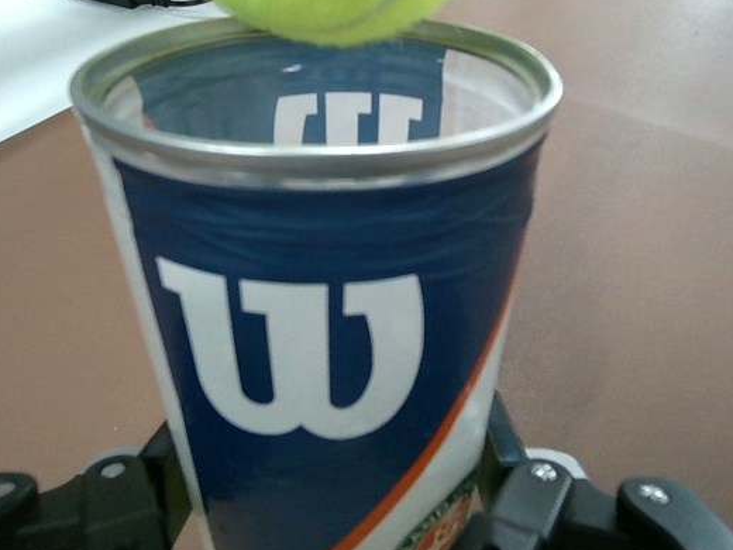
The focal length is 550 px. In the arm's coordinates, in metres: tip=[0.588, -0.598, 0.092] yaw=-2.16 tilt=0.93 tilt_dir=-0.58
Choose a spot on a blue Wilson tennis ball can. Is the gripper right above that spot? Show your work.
Blue Wilson tennis ball can: pixel (319, 205)
Spot straight below the gripper: (356, 535)
Error right in the image ≈ 0.003 m
Error up in the image ≈ -0.016 m (measured parallel to the ground, though from here the point appears above the landing spot)
Image right, in the arm's axes = (cos(yaw), sin(yaw)) = (cos(-2.16), sin(-2.16)) = (-0.556, -0.831)
Image up, in the arm's axes = (-sin(yaw), cos(yaw)) = (0.831, -0.556)
Move = error right · image right + error up · image up = 0.003 · (-0.556, -0.831) + (-0.016) · (0.831, -0.556) = (-0.015, 0.006) m
Target = tip + move = (0.588, -0.598) + (-0.015, 0.006) = (0.573, -0.592) m
Distance to move = √((-0.015)² + 0.006²) = 0.016 m
Lined up (within 0.02 m)? 0.016 < 0.02, so yes
